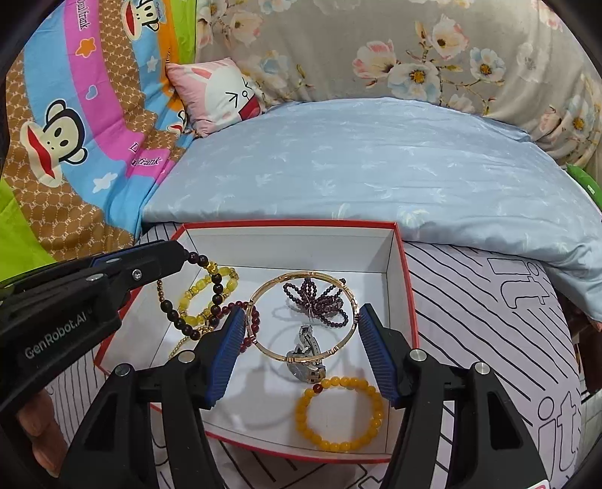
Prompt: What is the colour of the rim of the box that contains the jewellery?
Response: Red

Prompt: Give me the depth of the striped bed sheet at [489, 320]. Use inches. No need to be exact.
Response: 7

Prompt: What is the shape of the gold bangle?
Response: Round, like a ring

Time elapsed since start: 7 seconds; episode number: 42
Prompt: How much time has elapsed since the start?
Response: 7 seconds

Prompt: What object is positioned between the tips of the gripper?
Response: A gold bangle

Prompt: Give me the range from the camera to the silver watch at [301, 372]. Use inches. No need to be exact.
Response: 6

